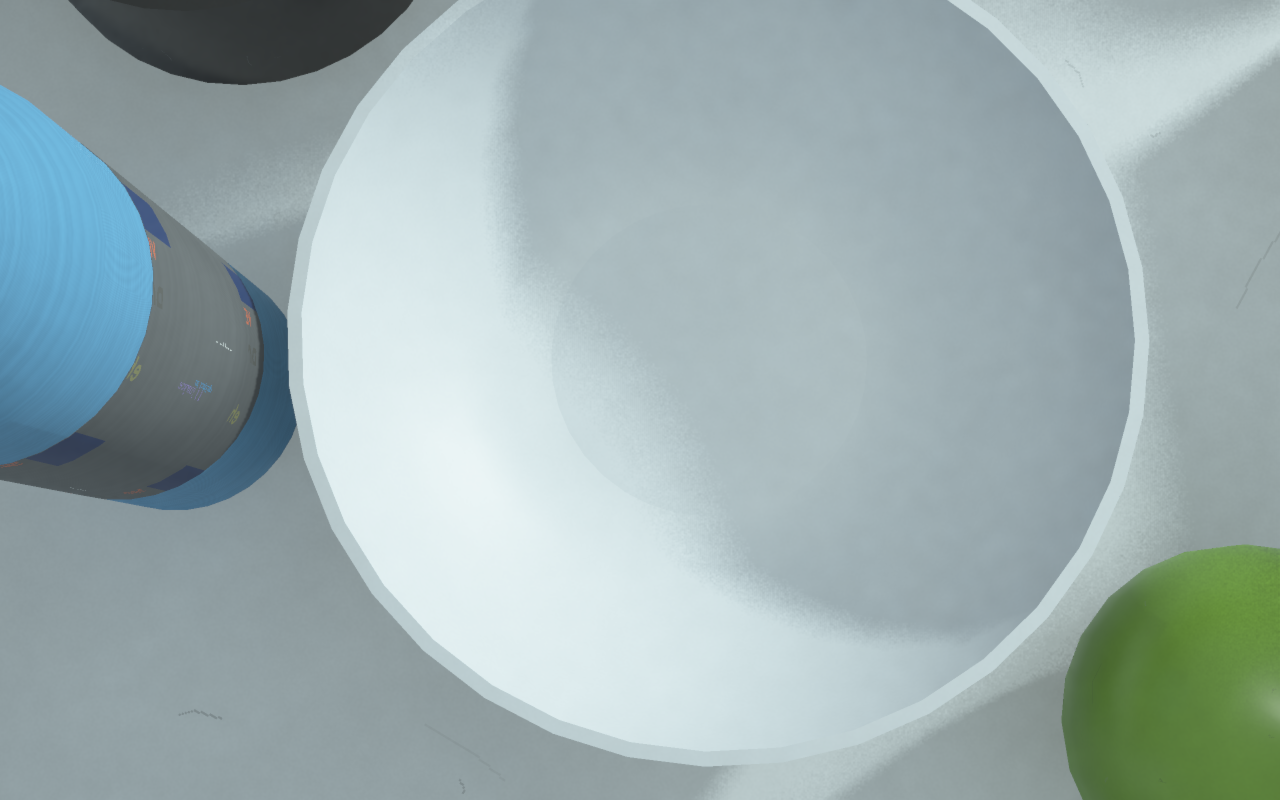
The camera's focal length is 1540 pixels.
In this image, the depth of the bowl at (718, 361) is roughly 366mm.
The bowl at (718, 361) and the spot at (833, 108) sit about 65mm from each other.
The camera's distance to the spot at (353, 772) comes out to 358mm.
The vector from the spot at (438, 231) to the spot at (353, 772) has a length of 127mm.
